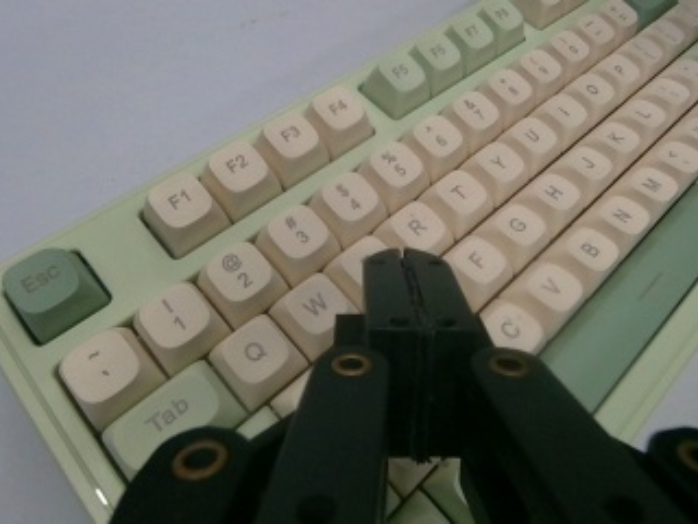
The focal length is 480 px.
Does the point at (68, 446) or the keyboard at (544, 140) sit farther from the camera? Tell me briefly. It's the keyboard at (544, 140).
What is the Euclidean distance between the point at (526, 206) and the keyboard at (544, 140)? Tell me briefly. Best guess: 2.8cm.
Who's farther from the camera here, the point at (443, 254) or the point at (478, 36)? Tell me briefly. the point at (478, 36)
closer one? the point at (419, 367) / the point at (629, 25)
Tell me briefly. That's the point at (419, 367).
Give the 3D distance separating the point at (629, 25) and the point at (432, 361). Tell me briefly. Approximately 19.3cm.
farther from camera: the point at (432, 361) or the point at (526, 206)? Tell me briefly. Farther: the point at (526, 206)
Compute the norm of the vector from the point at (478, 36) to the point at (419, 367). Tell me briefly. I get 14.7cm.
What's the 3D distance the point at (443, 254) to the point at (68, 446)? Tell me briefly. Estimated: 10.5cm.
